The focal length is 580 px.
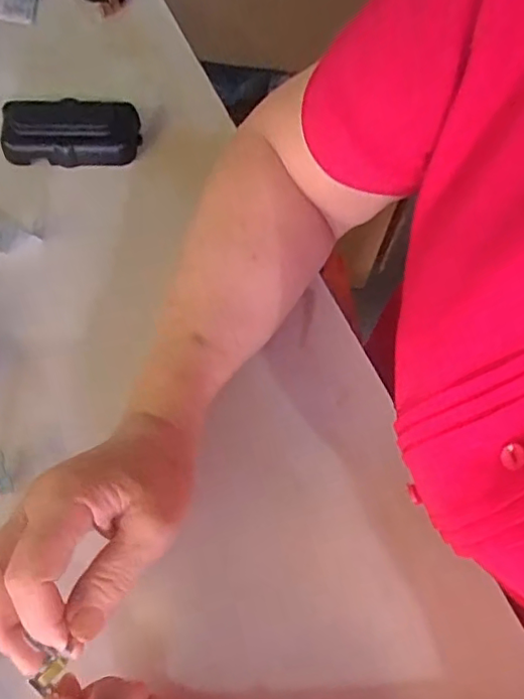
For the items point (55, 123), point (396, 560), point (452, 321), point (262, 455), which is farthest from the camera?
point (55, 123)

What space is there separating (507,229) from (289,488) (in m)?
0.210

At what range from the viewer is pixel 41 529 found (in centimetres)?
25.6

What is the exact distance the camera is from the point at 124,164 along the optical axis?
1.613 feet

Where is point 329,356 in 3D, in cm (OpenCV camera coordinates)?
(4.8, 0.7, 42.6)

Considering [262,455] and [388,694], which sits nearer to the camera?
[388,694]

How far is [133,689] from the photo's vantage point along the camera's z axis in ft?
0.913

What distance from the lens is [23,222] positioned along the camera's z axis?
47.0 centimetres

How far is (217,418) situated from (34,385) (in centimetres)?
13.1

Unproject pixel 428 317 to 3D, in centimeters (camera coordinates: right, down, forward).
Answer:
(7.9, -1.3, 28.7)

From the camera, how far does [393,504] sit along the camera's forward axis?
1.204 ft

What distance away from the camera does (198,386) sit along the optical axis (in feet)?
1.139

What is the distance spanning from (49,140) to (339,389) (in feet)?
0.982

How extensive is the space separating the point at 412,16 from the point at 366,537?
0.912 ft

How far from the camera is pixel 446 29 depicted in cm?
27.9

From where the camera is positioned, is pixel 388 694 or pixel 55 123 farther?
pixel 55 123

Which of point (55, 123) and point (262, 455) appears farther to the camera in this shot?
point (55, 123)

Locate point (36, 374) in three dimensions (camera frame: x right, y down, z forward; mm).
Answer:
(-161, 19, 405)

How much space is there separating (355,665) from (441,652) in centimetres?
5.5

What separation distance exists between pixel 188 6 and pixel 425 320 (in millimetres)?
1087

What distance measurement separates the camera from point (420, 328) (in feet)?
0.962

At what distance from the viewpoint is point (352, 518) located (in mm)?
366

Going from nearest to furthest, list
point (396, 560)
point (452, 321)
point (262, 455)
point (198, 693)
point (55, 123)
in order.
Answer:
point (452, 321) → point (198, 693) → point (396, 560) → point (262, 455) → point (55, 123)
